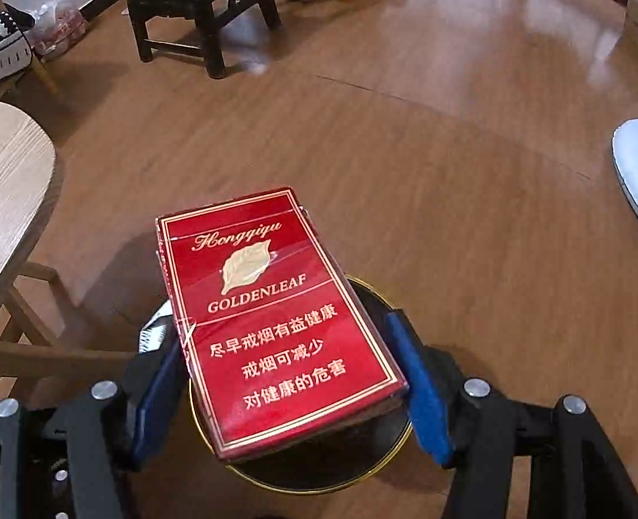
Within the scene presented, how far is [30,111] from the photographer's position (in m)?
1.02

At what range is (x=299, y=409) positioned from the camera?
0.08 m

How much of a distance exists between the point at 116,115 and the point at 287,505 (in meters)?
1.13

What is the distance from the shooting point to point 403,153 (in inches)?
30.89

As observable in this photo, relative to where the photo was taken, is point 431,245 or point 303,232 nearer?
point 303,232

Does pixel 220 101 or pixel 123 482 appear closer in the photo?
pixel 123 482

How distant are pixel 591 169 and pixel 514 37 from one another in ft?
2.16

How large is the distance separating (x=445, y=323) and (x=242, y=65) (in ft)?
3.02

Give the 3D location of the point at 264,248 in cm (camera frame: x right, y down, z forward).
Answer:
(-1.8, -0.3, 11.4)

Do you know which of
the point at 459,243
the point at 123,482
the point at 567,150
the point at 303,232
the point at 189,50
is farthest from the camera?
the point at 189,50

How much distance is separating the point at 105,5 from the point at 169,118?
1.40m

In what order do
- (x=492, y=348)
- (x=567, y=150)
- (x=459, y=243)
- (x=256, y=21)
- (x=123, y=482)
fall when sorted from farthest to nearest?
(x=256, y=21)
(x=567, y=150)
(x=459, y=243)
(x=492, y=348)
(x=123, y=482)

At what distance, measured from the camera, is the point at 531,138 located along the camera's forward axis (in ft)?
2.62

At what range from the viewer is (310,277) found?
4.28 inches

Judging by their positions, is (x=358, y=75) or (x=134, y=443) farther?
(x=358, y=75)

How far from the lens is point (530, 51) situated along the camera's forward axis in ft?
3.22

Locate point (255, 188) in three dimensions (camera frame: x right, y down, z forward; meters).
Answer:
(-0.138, -0.156, 0.761)

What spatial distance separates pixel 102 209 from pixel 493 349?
929mm

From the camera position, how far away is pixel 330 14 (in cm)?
108.5

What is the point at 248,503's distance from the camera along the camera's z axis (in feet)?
1.64

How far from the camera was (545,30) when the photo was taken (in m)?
1.06

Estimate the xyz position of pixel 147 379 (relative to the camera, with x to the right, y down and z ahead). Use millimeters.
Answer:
(-42, 31, 78)

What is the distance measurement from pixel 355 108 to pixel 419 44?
0.42m
